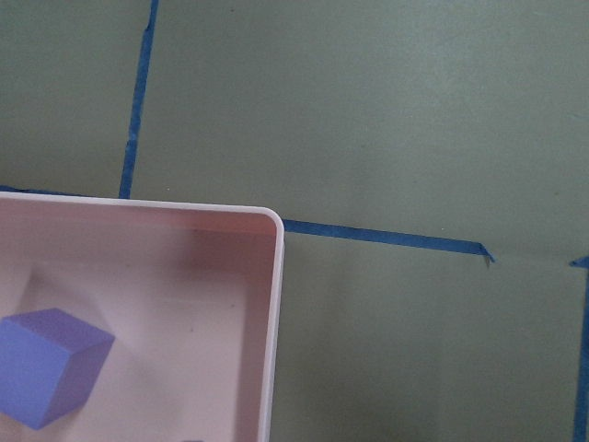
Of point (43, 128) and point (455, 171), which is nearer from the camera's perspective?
point (455, 171)

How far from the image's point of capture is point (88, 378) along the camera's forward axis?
0.347m

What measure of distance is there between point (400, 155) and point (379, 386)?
0.193 metres

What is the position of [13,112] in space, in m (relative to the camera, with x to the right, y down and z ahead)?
(-0.261, -0.099, 0.392)

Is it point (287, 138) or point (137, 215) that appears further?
point (287, 138)

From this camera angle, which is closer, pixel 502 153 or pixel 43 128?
pixel 502 153

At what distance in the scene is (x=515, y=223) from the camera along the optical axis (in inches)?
13.80

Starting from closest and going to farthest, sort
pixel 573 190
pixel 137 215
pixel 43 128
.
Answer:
pixel 137 215
pixel 573 190
pixel 43 128

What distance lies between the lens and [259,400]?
0.350 metres

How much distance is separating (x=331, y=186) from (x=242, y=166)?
80mm

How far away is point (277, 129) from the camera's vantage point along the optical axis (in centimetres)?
37.3

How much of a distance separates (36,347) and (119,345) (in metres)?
0.068

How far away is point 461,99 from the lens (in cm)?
36.3

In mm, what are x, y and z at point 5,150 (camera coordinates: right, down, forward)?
(-266, -63, 389)

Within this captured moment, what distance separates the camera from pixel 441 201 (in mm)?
357

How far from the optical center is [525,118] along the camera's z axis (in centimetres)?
35.8

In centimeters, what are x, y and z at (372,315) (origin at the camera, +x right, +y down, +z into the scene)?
(6.3, 7.9, 35.2)

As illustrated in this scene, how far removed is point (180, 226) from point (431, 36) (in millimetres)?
272

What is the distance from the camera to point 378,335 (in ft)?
1.150

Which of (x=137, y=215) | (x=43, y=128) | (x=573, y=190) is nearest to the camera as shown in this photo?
(x=137, y=215)

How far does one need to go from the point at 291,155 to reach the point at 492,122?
0.173 metres

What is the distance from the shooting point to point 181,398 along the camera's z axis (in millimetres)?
354

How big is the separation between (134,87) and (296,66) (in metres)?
0.148
